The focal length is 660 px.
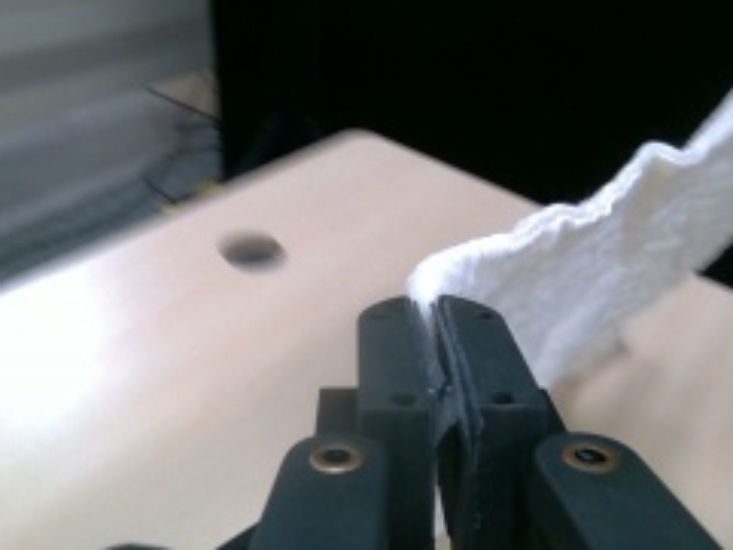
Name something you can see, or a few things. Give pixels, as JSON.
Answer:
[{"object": "towel", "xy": [628, 232]}]

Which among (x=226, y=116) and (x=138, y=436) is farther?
(x=226, y=116)

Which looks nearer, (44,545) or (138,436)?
(44,545)

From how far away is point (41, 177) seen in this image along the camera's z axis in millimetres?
1758

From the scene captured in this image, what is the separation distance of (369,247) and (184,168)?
1538 millimetres

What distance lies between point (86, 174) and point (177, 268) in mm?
1505

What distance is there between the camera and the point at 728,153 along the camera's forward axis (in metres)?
0.26

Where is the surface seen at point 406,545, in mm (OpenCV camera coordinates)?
(5, 32, 77)

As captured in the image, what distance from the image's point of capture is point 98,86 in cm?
164.4

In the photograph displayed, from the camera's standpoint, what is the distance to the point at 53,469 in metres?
0.35

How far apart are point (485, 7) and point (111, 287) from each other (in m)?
0.85

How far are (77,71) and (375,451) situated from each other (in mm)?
1729

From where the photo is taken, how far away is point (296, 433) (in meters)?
0.39

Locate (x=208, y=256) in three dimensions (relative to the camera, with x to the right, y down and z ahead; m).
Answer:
(-0.124, -0.014, 0.520)

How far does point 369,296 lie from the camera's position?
1.643 feet

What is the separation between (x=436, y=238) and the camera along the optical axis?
574 millimetres

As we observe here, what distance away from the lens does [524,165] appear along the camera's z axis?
1168mm

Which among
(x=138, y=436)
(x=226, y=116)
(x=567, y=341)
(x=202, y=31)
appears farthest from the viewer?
(x=202, y=31)
